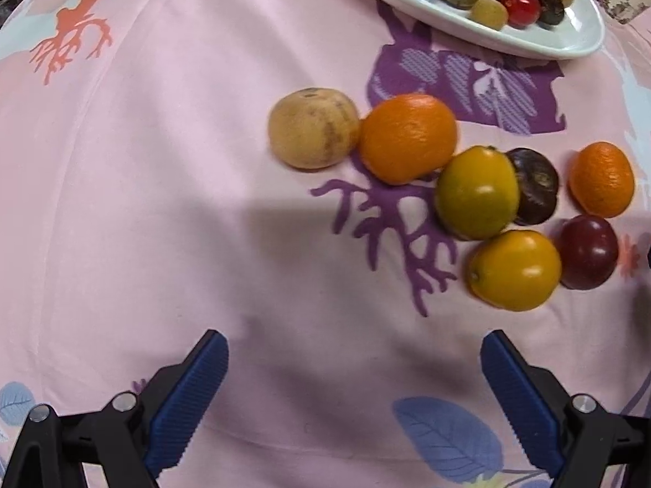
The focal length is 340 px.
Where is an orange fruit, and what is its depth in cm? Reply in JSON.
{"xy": [409, 135], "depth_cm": 13.1}
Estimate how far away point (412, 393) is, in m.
0.142
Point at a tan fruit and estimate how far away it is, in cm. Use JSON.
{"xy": [314, 123], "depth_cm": 13.1}
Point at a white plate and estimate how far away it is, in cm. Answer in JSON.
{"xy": [582, 28], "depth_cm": 20.4}
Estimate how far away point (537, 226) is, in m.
0.169
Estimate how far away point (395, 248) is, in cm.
15.7
